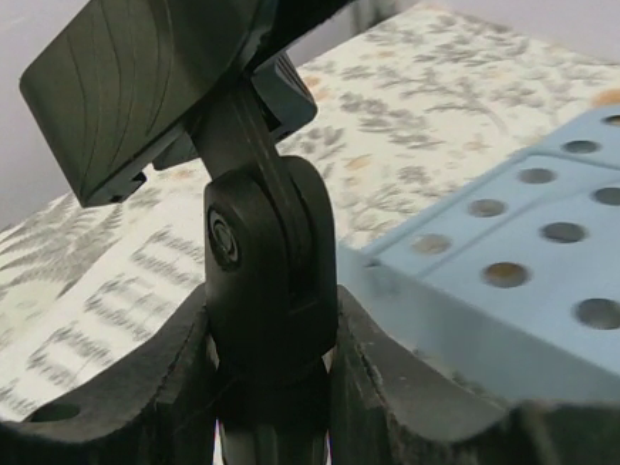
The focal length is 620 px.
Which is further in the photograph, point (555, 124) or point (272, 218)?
point (555, 124)

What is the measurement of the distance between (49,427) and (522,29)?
0.513 m

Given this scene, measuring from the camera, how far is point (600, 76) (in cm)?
43.9

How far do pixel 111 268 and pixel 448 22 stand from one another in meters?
0.356

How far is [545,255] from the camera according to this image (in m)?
0.278

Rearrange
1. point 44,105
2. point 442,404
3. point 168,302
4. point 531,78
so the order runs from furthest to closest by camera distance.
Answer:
point 531,78 > point 168,302 > point 44,105 > point 442,404

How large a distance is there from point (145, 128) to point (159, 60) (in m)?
0.011

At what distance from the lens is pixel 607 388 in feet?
0.564

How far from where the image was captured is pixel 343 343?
106 millimetres

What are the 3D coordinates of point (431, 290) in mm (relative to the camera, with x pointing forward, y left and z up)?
(215, -41, -20)

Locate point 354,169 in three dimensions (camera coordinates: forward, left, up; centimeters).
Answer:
(41.6, -2.9, 4.2)

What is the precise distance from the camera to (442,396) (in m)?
0.082

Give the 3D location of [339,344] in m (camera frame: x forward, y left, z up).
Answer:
(0.107, -0.005, -0.019)

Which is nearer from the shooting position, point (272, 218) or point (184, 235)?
point (272, 218)

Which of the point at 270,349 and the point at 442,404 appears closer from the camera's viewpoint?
the point at 442,404

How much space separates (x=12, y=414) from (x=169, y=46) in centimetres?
29.5

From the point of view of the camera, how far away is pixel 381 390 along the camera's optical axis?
8.3cm

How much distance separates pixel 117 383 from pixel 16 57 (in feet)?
1.431

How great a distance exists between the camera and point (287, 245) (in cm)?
9.8

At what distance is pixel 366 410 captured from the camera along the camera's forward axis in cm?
7.5

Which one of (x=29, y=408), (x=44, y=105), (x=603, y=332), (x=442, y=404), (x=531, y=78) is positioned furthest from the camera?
(x=531, y=78)

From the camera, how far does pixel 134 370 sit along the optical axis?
3.55 inches
